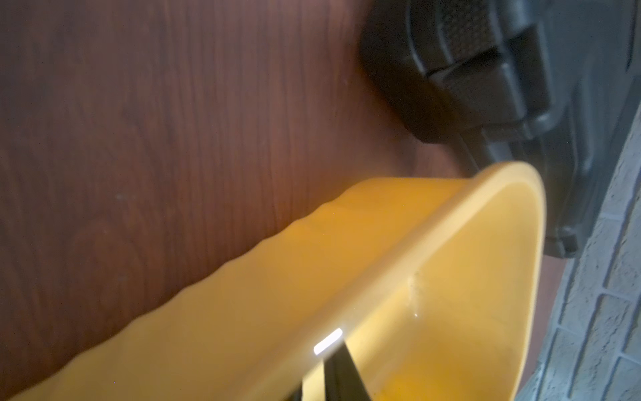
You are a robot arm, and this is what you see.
1. How much should the hand move in the plane normal to the approach direction to point right at the black case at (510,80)?
0.062 m to the right and 0.090 m up to line up with the black case.
2. what's the forward distance to the black case from the fingertips along the gripper's axis
It's 0.018 m.
